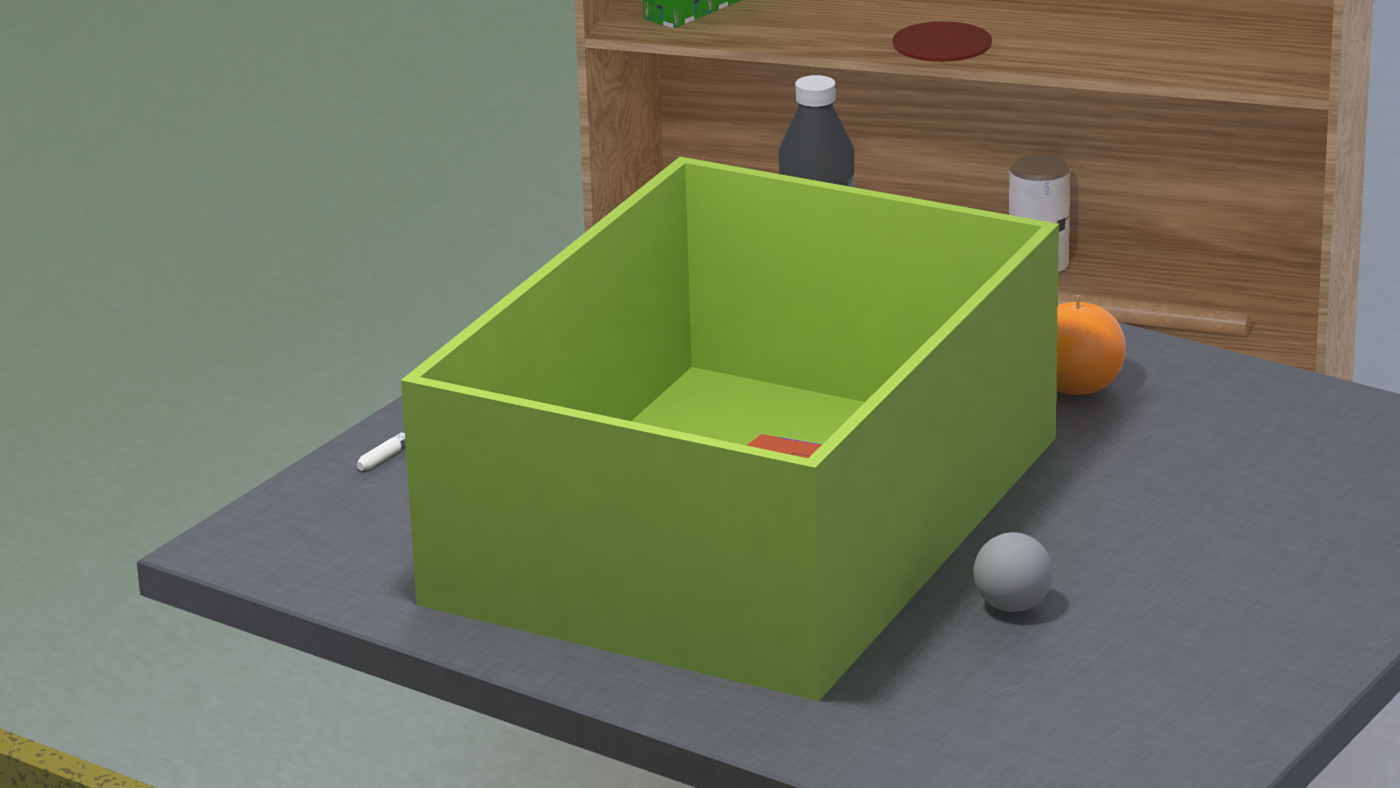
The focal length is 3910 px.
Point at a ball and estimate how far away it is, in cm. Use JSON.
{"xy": [1013, 572], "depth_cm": 257.4}
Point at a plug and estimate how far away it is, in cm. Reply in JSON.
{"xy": [381, 452], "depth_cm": 281.6}
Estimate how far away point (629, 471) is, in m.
2.503
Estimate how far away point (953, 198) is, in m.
4.362
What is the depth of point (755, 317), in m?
2.893
